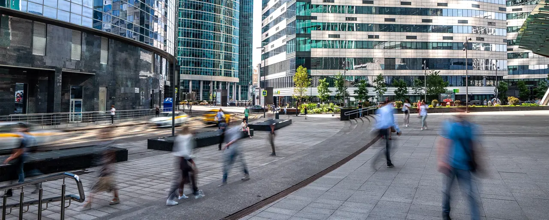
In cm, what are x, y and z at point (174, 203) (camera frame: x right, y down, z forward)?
(-198, 184, 705)

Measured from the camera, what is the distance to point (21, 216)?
17.5ft

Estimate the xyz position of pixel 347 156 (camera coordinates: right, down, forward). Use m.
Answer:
(2.61, 1.64, 12.66)

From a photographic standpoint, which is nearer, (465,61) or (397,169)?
(397,169)

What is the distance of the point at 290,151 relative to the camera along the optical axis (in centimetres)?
1481

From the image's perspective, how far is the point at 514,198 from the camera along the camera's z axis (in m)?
7.00

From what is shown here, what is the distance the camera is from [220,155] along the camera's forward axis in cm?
1409

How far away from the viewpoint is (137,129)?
88.6 ft

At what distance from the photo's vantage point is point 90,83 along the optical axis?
110ft

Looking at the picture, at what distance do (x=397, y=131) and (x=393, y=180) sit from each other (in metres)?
2.07

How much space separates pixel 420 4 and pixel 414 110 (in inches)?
1399

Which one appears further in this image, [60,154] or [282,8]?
[282,8]

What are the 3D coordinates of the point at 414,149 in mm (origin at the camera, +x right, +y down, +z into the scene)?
(5543, 1566, 14016)

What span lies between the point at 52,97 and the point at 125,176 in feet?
80.8

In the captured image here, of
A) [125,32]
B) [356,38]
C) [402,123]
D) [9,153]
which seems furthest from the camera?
[356,38]

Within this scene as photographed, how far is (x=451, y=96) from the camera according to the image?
7488 cm

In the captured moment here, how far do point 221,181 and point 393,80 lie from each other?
227ft

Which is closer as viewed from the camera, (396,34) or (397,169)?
(397,169)

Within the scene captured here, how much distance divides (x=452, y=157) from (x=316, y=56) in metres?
66.7

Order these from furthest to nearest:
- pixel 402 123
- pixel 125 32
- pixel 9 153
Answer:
pixel 125 32 > pixel 402 123 > pixel 9 153

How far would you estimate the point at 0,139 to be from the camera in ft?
48.8

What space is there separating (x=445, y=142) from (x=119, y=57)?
3656 centimetres

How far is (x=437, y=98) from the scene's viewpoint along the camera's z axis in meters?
64.2
